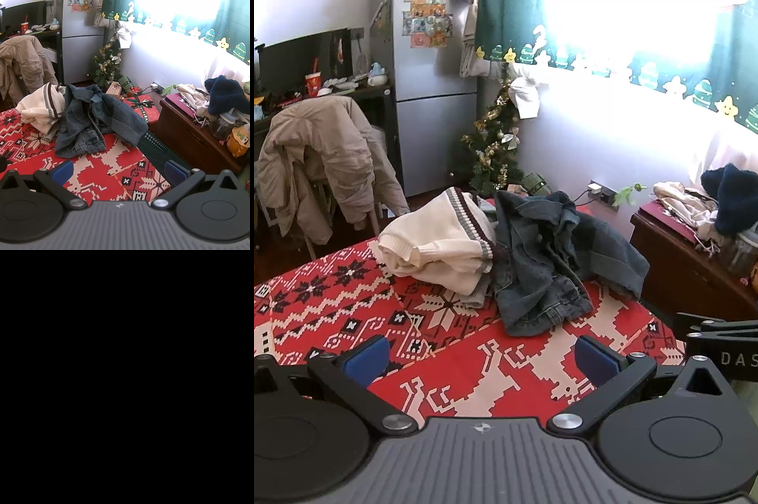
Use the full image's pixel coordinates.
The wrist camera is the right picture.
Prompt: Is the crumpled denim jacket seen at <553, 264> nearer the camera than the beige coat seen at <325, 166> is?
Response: Yes.

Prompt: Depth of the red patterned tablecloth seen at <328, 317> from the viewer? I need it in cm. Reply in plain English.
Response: The range from the camera to the red patterned tablecloth seen at <328, 317> is 37.6 cm.

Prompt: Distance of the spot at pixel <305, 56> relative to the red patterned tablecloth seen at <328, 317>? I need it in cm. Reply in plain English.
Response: In the real scene, the red patterned tablecloth seen at <328, 317> and the spot at pixel <305, 56> are separated by 187.1 cm, point to point.

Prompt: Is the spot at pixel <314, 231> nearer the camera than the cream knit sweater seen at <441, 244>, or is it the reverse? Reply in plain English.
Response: Weighing the spot at pixel <314, 231> against the cream knit sweater seen at <441, 244> for camera distance, the nearer is the cream knit sweater seen at <441, 244>.

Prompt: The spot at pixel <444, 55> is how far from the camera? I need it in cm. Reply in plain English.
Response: Measured from the camera, the spot at pixel <444, 55> is 128.8 cm away.

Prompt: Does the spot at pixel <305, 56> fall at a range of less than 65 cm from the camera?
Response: No.

